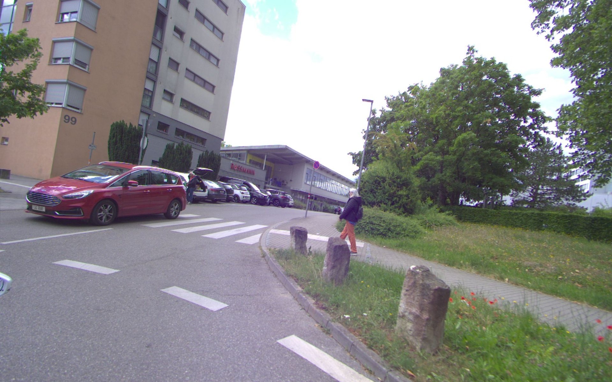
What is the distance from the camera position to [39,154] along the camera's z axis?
20.8 metres

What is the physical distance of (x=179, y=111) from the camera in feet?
95.3

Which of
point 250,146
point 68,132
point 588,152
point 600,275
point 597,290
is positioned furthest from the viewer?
point 250,146

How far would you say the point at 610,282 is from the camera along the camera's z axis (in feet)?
24.9

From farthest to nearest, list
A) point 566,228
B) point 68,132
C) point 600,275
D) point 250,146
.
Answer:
point 250,146, point 68,132, point 566,228, point 600,275

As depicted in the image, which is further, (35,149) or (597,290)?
(35,149)

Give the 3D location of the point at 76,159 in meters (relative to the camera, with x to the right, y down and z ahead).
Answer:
(-15.75, -2.67, 21.49)

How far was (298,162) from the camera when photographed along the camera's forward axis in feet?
171

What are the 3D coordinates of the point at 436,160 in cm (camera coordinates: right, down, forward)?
(953, -277, 2320)

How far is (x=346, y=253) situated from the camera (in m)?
4.99

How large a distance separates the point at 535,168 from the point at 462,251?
124 feet

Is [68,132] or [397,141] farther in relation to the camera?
[68,132]

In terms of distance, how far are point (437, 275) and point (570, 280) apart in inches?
145

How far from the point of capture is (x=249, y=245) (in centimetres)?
799

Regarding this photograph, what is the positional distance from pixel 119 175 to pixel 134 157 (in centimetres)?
1183

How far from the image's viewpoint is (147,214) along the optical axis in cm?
966

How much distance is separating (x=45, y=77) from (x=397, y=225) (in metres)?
24.6

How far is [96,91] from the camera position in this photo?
72.3 ft

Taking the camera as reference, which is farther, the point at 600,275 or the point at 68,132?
the point at 68,132

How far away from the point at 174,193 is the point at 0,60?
8.32 m

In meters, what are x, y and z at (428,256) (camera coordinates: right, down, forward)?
(3.56, 1.62, 9.23)

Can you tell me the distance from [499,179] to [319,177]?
37.8m

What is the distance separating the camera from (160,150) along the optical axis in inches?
1091
